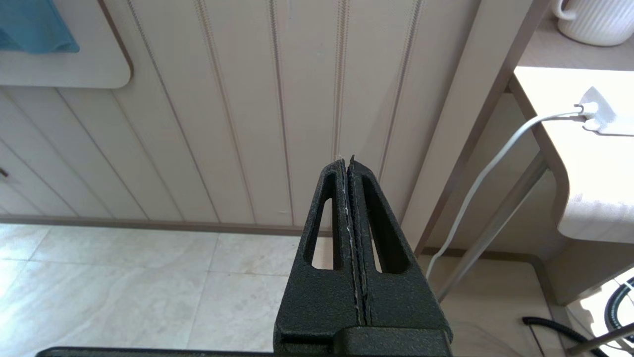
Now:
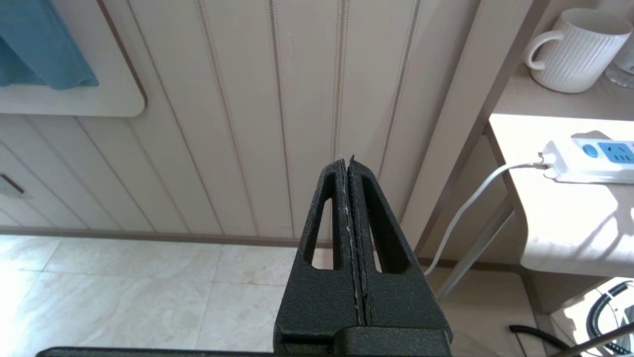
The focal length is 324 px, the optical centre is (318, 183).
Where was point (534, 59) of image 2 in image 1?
[563, 8]
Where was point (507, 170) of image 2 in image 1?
[539, 123]
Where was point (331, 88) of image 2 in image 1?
[333, 52]
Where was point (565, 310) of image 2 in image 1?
[582, 301]
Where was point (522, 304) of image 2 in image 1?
[535, 295]
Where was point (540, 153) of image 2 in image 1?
[576, 105]
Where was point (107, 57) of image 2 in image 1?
[87, 17]
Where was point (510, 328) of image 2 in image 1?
[523, 320]
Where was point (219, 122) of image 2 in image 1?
[212, 94]
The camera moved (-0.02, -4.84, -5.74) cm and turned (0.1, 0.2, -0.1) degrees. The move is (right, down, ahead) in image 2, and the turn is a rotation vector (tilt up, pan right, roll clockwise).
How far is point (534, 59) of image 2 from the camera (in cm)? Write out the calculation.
In image 1: (563, 8)
Lens distortion: small
Without the rotation = (563, 8) rotated by (-0.1, -0.2, 0.1) degrees = (561, 10)
Disparity in y = 10 - 59 = -49 px
Pixels from centre = 10 - 183 = -173 px
Depth = (focal length * move down - pixels from centre * move ahead) / disparity = (324 * (-4.84) - (-173) * (-5.74)) / (-49) = (-1568.16 - 993.02) / (-49) = -2561.18 / (-49) = 52.3 cm
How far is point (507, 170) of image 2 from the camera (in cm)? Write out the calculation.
In image 1: (539, 123)
Lens distortion: small
Without the rotation = (539, 123) rotated by (-0.1, -0.2, 0.1) degrees = (537, 124)
Disparity in y = 124 - 170 = -46 px
Pixels from centre = 124 - 183 = -59 px
Depth = (focal length * move down - pixels from centre * move ahead) / disparity = (324 * (-4.84) - (-59) * (-5.74)) / (-46) = (-1568.16 - 338.66) / (-46) = -1906.82 / (-46) = 41.5 cm
